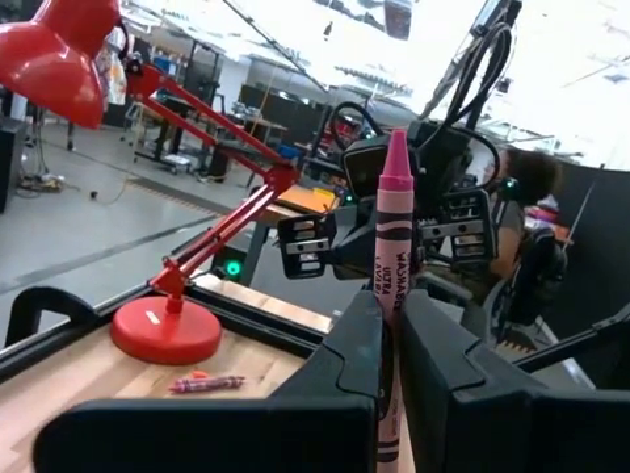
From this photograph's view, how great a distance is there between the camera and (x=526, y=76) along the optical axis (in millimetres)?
4585

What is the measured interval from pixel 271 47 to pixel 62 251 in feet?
11.74

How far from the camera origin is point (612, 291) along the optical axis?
3158 millimetres

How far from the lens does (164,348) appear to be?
56.3 cm

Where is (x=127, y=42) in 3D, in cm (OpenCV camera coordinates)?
(-19.8, -20.7, 46.8)

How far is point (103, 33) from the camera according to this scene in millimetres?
434

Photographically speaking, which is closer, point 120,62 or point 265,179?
point 120,62

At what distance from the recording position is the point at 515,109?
187.31 inches

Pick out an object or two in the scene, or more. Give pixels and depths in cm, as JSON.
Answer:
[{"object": "pink crayon", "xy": [393, 250], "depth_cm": 9.8}]

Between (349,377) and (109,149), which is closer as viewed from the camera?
(349,377)

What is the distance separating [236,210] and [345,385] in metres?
0.61

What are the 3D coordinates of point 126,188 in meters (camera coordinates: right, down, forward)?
(-2.072, -0.530, 4.862)

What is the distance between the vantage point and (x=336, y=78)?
206.77 inches

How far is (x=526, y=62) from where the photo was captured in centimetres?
447.7

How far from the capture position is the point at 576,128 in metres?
4.49

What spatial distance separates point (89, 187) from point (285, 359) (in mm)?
4461

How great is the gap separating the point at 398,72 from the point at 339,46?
0.79 meters

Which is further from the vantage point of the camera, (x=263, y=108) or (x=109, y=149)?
(x=109, y=149)
